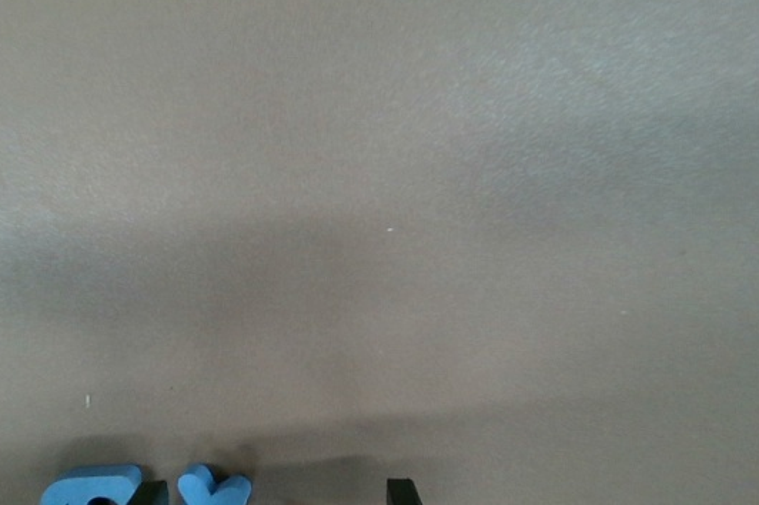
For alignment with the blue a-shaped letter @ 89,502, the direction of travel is left.
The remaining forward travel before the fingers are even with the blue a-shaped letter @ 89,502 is 1.1 centimeters.
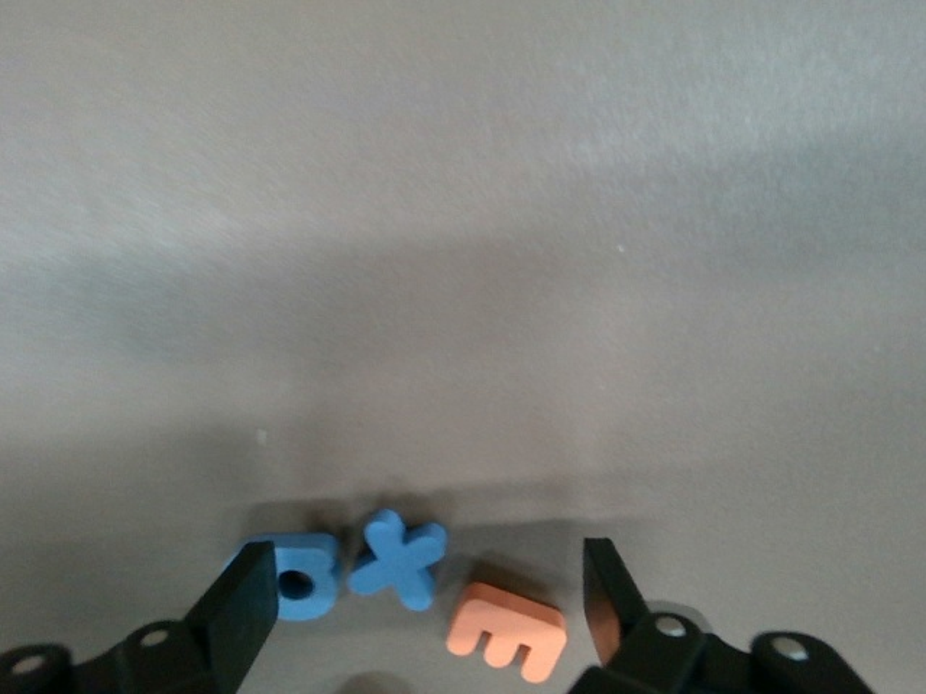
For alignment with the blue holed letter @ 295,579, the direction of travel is left.
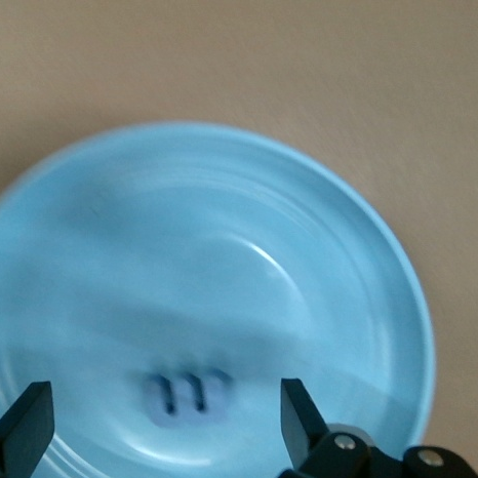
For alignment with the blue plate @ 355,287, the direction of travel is right.
